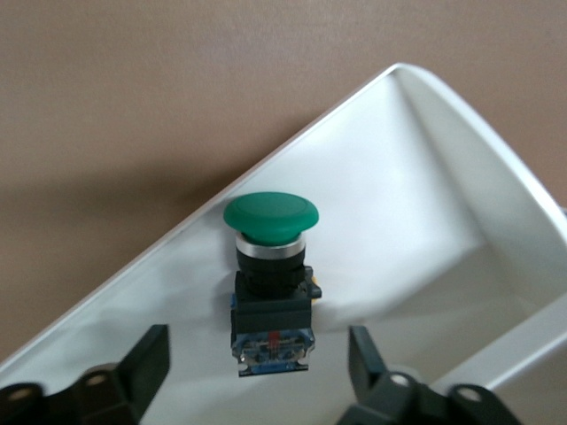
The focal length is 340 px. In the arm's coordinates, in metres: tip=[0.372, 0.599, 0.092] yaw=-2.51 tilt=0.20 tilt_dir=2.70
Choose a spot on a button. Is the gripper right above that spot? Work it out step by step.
Button: pixel (270, 279)
Going straight down, the gripper lands at: (262, 330)
Offset right in the image ≈ 0.004 m
Offset up in the image ≈ 0.026 m
Image right, in the arm's axes = (cos(yaw), sin(yaw)) = (cos(-2.51), sin(-2.51)) = (-0.807, -0.590)
Image up, in the arm's axes = (-sin(yaw), cos(yaw)) = (0.590, -0.807)
Move = offset right × image right + offset up × image up = 0.004 × (-0.807, -0.590) + 0.026 × (0.590, -0.807) = (0.012, -0.023) m
New position = tip + move = (0.372, 0.599) + (0.012, -0.023) = (0.384, 0.576) m
Length of the move = √(0.012² + (-0.023)²) = 0.026 m
Lined up (within 0.02 m)? 0.026 ≥ 0.02, so no
